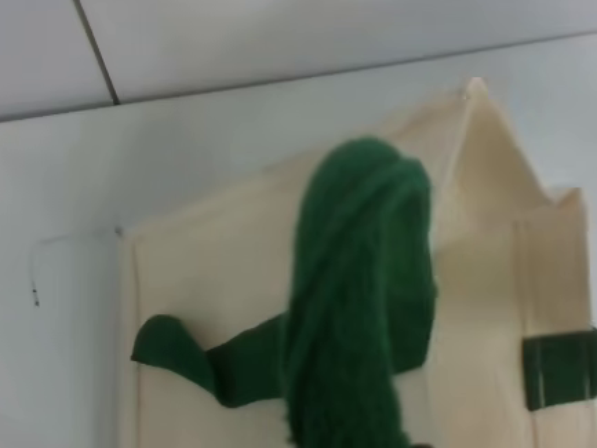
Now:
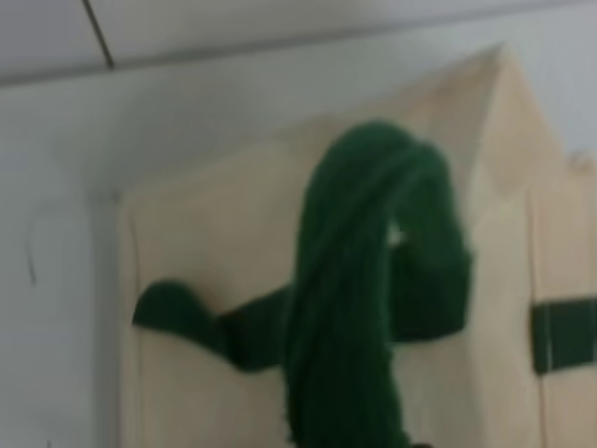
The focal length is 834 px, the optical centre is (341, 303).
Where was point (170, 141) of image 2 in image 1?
[171, 176]
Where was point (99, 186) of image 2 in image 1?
[101, 220]
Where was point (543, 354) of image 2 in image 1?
[535, 390]
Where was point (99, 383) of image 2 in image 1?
[98, 416]
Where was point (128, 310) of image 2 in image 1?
[127, 347]
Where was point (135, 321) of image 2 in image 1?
[134, 357]
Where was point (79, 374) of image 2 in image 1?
[77, 406]
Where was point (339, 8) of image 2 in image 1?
[339, 49]
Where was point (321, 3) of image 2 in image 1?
[322, 43]
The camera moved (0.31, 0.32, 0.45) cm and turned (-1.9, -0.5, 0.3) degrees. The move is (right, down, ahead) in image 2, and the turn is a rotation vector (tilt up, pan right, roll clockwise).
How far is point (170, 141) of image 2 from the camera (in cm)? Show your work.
Same point in image 1: (171, 176)
Lens distortion: small
With the camera's turn undone = (171, 176) rotated by (1.9, 0.5, -0.3) degrees = (177, 149)
Parallax in y = 149 − 141 = 8 px, too small to triangulate
Depth ≈ 46.7 cm
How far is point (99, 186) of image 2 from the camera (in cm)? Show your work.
Same point in image 1: (101, 220)
Lens distortion: small
With the camera's turn undone = (101, 220) rotated by (1.9, 0.5, -0.3) degrees = (107, 193)
Parallax in x = 107 − 99 = 8 px, too small to triangulate
Depth ≈ 46.0 cm
